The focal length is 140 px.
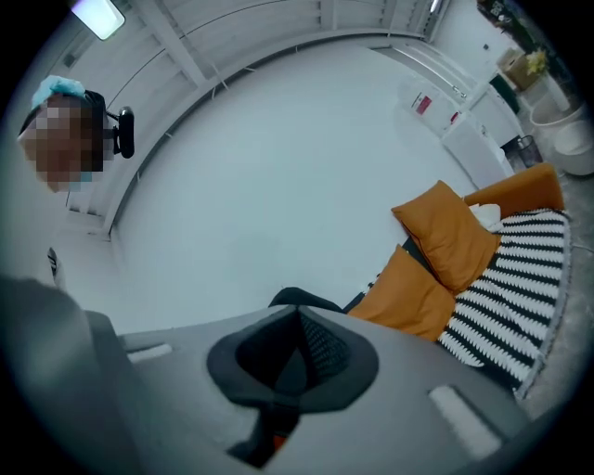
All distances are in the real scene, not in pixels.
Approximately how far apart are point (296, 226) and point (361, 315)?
527mm

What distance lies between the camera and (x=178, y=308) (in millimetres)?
810

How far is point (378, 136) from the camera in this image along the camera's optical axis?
2.415 feet

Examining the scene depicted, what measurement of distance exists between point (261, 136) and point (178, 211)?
32.94 inches

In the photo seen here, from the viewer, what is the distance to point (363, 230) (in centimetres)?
70.2

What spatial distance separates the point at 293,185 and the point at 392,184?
1.913 ft

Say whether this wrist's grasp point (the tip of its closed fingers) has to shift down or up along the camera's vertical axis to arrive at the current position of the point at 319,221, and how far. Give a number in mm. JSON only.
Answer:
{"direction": "up", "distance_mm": 143}

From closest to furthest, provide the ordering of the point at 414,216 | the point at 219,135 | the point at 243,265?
the point at 414,216, the point at 243,265, the point at 219,135

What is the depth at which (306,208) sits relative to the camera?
0.76 metres

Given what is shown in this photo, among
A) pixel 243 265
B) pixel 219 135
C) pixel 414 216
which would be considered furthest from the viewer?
pixel 219 135

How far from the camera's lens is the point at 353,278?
0.69 m

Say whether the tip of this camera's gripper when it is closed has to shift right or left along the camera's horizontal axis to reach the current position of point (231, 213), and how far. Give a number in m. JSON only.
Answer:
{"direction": "left", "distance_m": 0.391}

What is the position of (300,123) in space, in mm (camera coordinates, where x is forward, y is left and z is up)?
(819, -29, 799)

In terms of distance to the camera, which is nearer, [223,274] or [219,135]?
[223,274]

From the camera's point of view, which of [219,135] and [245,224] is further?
[219,135]

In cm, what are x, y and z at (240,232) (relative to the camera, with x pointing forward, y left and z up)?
(79.2, 32.5, 3.3)

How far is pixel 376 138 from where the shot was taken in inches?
29.01

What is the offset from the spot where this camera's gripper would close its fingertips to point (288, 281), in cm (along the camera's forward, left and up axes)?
(62.4, 3.5, -18.1)

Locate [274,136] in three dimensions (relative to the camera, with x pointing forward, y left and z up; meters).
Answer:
(0.832, 0.149, 0.695)

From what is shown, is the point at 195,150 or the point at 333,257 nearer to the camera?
the point at 333,257

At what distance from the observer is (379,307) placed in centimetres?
46.9

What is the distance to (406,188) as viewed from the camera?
68.2 cm

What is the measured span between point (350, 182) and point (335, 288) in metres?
0.59

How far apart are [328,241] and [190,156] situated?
1.31 metres

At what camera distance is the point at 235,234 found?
0.80 metres

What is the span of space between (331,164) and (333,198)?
0.724 feet

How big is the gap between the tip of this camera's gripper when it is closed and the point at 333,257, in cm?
64.1
